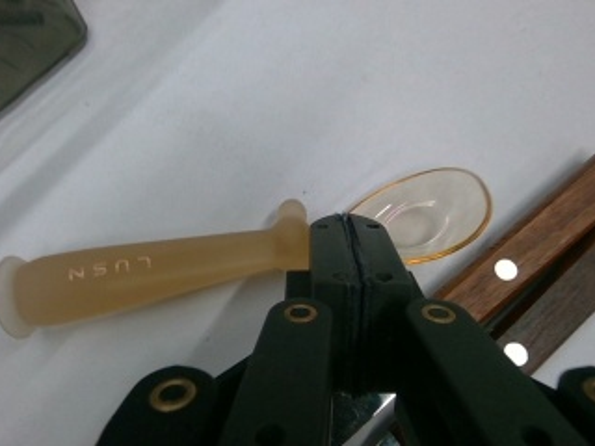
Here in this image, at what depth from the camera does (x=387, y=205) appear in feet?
0.427

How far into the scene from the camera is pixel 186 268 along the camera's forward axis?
10.7cm

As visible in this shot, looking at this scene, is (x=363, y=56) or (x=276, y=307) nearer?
(x=276, y=307)

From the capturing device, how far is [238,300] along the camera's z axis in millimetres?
117

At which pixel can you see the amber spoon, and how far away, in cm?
(194, 266), 10.8 cm

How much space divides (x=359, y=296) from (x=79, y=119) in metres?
0.116

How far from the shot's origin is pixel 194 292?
118 mm

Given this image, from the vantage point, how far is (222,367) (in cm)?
11.1

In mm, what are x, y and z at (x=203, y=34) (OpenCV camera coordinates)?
(-36, -72, 154)

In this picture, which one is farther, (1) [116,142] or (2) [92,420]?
(1) [116,142]

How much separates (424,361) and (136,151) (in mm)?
112

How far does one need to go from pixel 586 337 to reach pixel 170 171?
0.138 meters

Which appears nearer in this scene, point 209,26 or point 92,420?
point 92,420

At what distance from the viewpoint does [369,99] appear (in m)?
0.145

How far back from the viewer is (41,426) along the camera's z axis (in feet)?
0.340

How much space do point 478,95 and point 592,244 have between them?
65 mm

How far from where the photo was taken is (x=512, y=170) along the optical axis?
137mm

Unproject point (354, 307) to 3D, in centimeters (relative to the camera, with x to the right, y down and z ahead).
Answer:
(1.1, 1.6, 7.6)
